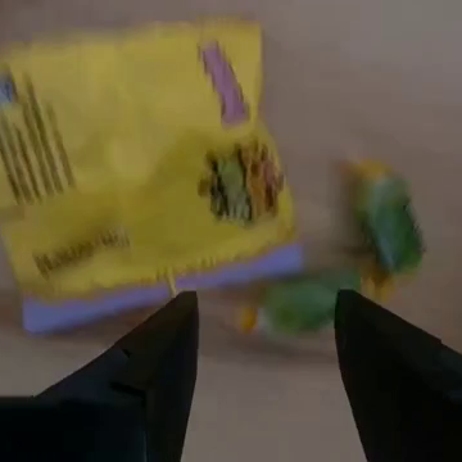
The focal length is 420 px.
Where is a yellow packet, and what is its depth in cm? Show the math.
Position in the image: (123, 146)
Endpoints: (97, 33), (143, 285)
Size in pixels = √((143 − 97)² + (285 − 33)²) = 256 px
True size ≈ 6.7 cm
Depth = focal length × true size / size in pixels = 420 × 6.7 / 256 = 11.0 cm
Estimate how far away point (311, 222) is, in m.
0.128
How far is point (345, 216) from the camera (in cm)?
13.0
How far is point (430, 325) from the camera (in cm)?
14.3
